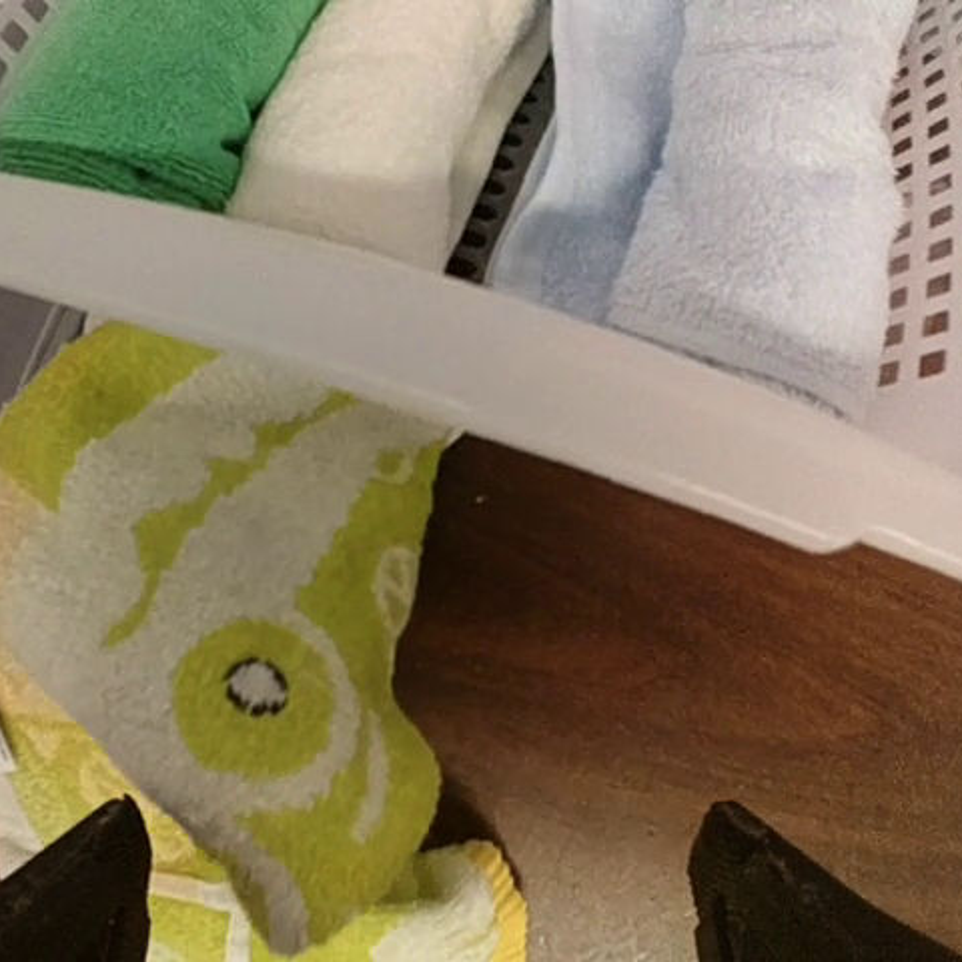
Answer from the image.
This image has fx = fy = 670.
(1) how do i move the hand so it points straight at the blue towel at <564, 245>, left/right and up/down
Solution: Centering the claw on the blue towel at <564, 245> means moving it 3.2 centimeters to the right and 8.1 centimeters up.
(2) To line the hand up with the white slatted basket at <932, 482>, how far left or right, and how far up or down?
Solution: The gripper is lined up with the white slatted basket at <932, 482> once it moves 6.6 centimeters to the right and 6.0 centimeters up.
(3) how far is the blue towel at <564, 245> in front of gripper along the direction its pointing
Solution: The approach-axis offset between the TCP and the blue towel at <564, 245> is 9.1 centimeters.
